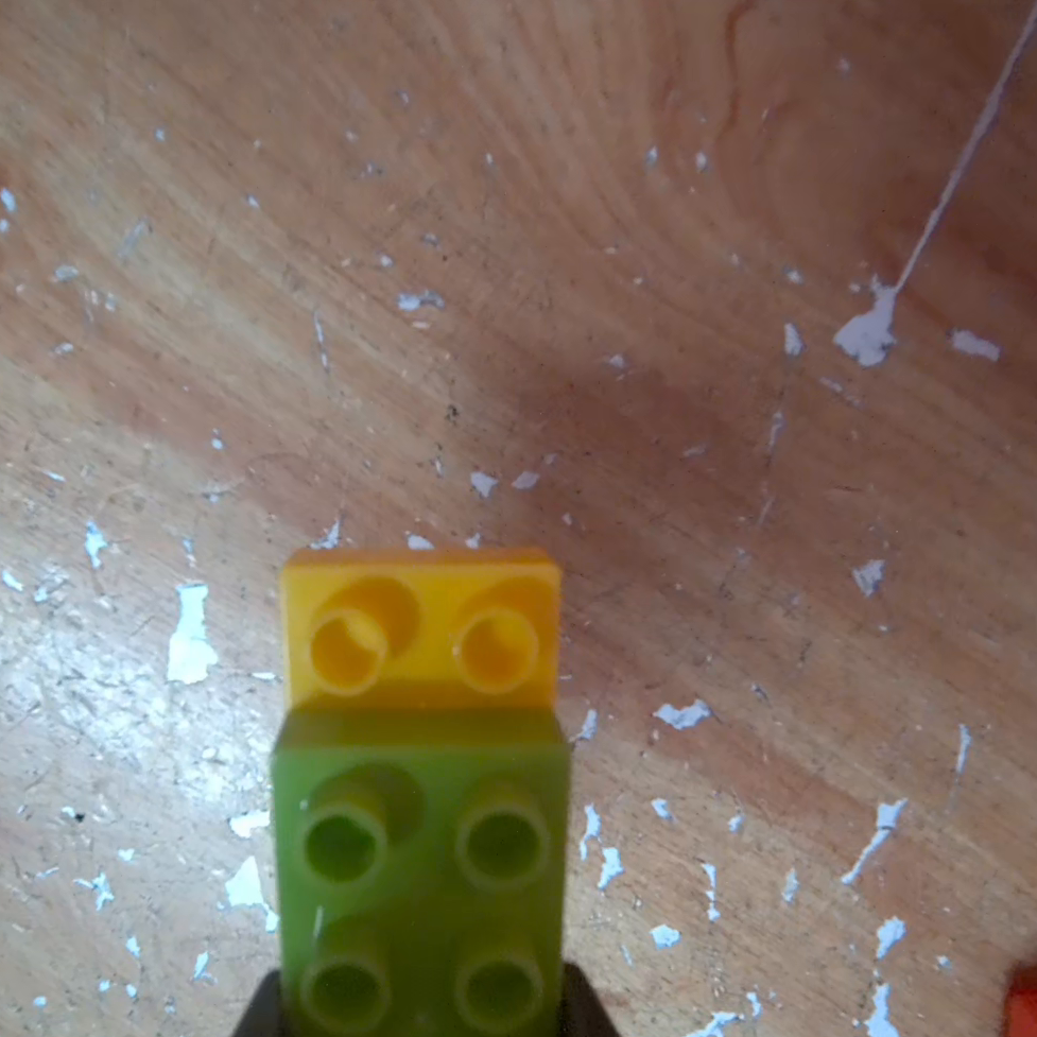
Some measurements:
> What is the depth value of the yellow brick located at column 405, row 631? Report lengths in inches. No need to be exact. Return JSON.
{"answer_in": 3}
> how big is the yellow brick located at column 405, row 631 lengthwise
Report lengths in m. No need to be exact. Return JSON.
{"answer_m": 0.03}
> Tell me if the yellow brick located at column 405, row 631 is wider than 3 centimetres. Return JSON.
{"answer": false}
